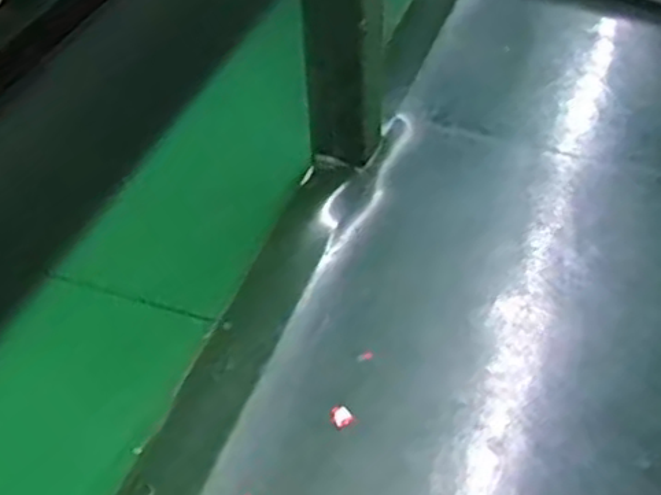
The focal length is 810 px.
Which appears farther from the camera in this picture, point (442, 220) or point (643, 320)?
point (442, 220)

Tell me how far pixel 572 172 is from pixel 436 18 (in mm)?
235

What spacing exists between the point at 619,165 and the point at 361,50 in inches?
8.70

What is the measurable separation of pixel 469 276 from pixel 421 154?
0.115 metres

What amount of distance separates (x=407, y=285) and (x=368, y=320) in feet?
0.129

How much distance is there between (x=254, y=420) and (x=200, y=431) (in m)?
0.030

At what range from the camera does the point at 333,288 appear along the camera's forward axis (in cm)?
52.6

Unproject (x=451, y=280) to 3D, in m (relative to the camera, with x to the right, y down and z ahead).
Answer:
(0.080, 0.021, 0.537)

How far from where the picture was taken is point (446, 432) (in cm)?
46.3

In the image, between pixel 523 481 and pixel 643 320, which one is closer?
pixel 523 481

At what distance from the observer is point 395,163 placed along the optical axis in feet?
1.975

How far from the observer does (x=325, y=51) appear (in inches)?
21.08

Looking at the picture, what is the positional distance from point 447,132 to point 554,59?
0.141 m

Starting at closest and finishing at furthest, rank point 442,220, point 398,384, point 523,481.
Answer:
1. point 523,481
2. point 398,384
3. point 442,220

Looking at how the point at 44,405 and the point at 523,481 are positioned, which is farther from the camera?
the point at 44,405

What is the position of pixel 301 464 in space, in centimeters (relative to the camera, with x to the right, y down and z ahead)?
(-1.6, 11.7, 44.6)

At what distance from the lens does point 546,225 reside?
1.845 ft

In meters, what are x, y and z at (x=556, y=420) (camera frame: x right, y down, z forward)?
(0.125, 0.096, 0.458)

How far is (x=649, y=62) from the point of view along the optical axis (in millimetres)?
696

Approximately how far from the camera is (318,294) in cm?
52.1

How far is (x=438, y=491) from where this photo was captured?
17.31 inches

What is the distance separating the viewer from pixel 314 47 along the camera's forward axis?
0.538 meters

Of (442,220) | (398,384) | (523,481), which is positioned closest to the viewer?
(523,481)
